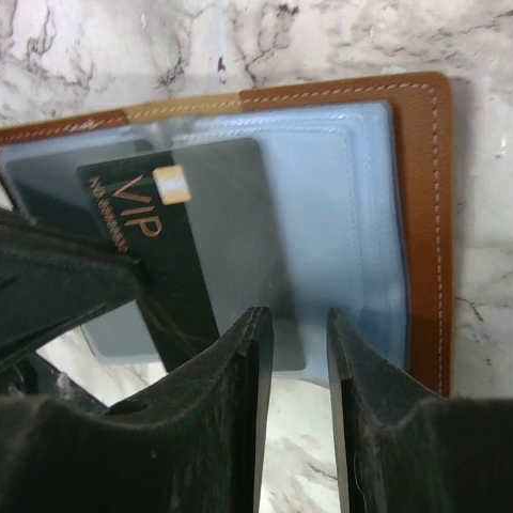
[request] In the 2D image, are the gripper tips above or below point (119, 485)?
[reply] In the 2D image, the gripper tips are above point (119, 485).
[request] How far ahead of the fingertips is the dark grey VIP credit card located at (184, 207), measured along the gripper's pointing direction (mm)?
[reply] That'd be 18 millimeters.
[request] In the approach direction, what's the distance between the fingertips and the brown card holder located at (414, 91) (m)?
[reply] Close to 0.020 meters.
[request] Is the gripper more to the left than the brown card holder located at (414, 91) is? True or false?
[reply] true
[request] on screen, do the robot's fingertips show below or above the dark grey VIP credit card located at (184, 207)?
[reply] In the frame, the robot's fingertips are below the dark grey VIP credit card located at (184, 207).
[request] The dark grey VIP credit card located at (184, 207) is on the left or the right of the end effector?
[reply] The dark grey VIP credit card located at (184, 207)? left.
